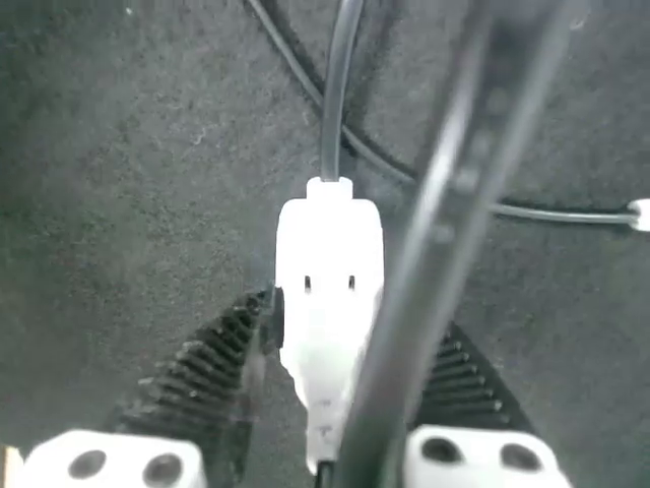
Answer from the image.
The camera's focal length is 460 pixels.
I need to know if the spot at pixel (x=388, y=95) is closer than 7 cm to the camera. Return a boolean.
false
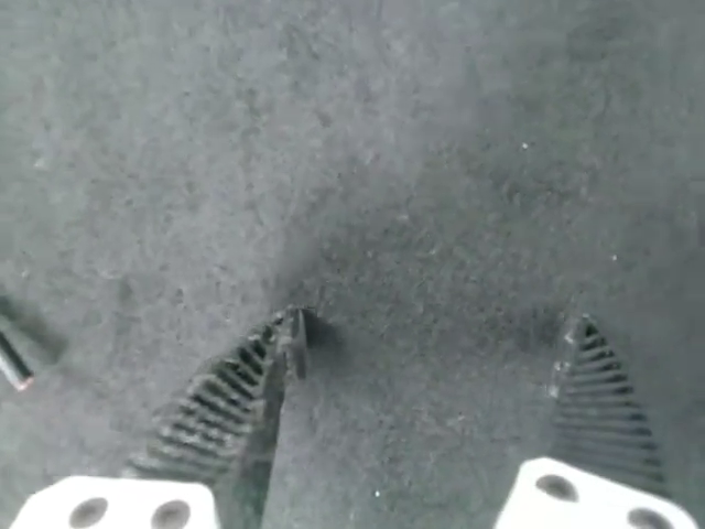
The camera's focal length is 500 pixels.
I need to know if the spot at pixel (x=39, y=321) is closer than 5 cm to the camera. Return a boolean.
false
